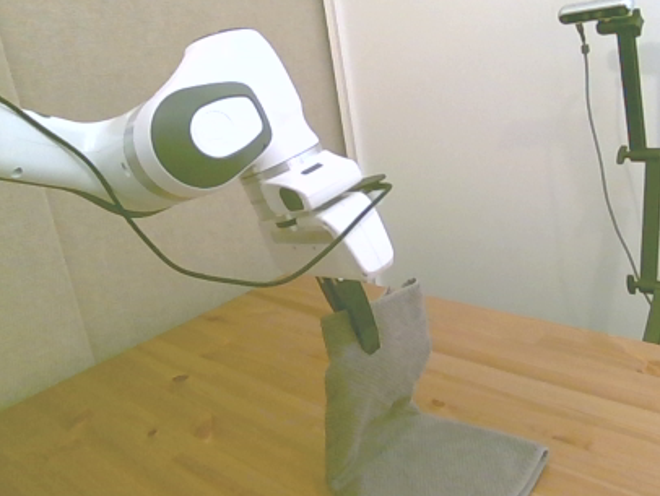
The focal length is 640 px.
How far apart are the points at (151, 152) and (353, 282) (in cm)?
23.8
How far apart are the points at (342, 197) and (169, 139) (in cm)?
15.5
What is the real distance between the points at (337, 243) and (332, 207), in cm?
3.8
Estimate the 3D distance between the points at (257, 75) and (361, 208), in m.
0.153
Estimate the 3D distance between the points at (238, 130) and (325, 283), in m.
0.205
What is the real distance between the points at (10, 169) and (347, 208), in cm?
27.7
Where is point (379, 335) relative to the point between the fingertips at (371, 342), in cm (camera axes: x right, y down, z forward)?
0.9, -0.8, -0.3
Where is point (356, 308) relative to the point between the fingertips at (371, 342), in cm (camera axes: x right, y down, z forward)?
-1.4, -4.0, -2.6
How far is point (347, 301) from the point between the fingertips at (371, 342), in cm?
6.1
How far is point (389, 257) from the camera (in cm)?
58.0
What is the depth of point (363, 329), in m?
0.661
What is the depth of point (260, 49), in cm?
58.8
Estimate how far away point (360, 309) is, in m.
0.656
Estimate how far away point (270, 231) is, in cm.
69.9
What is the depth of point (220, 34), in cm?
57.2
